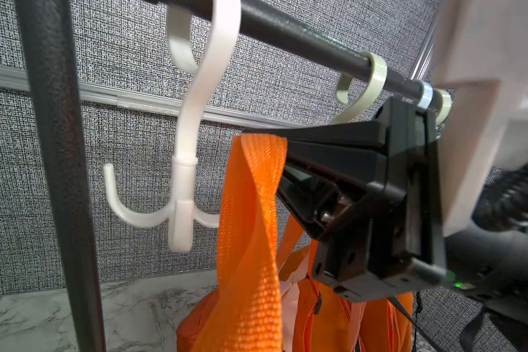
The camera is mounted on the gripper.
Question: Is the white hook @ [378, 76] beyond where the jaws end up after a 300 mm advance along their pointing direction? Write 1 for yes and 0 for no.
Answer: 0

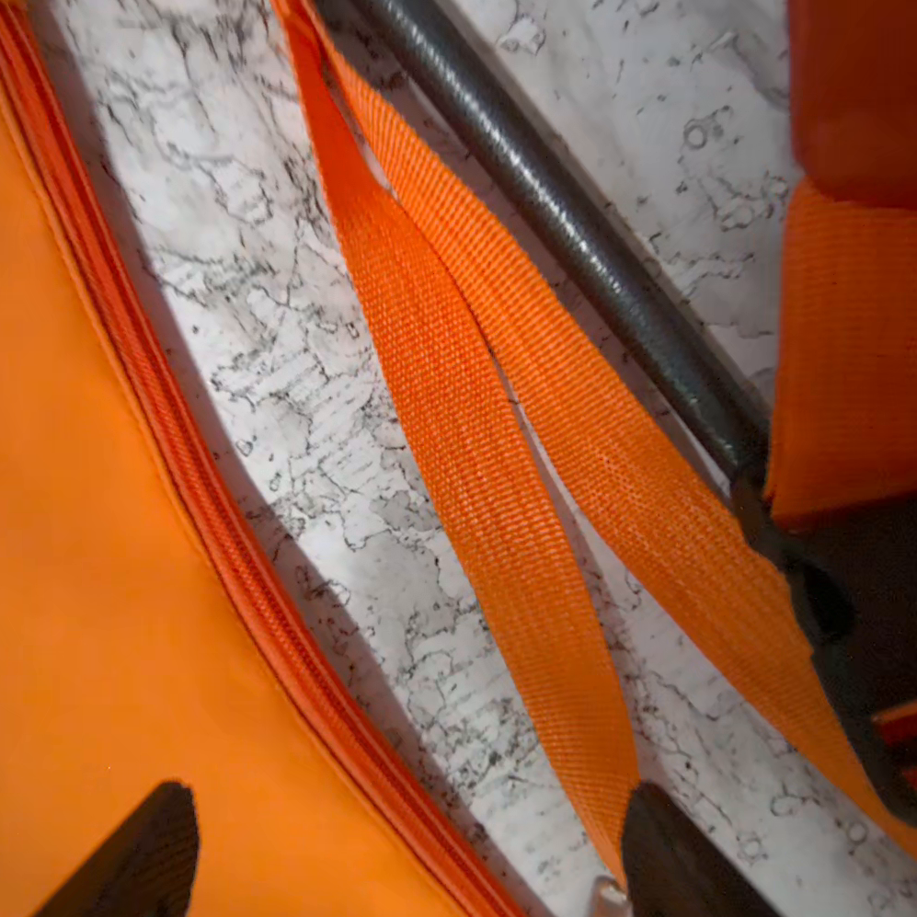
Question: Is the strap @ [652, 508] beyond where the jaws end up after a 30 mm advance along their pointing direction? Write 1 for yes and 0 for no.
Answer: 1

